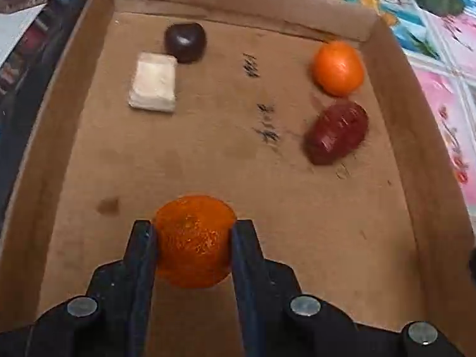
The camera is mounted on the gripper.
Sliding a ruler held flat across the picture from its top edge downward, which of the wrinkled red date or the tangerine at (193, 224) does the ruler reach first?
the wrinkled red date
Printed on a clear overhead transparency and flipped over, which side of the small dark fruit at (183, 39) would the wrinkled red date show up on, right or left?
left
If the tangerine at (193, 224) were in the middle of the frame, which direction, left or right, would the camera turn to put the wrinkled red date there instead?
right
Which would a tape measure from the camera show a smaller reading for, the wrinkled red date or the tangerine at (193, 224)?
the tangerine
If a sonar at the camera pinged, whose echo would come back first, the wrinkled red date or the tangerine at (193, 224)?
the tangerine
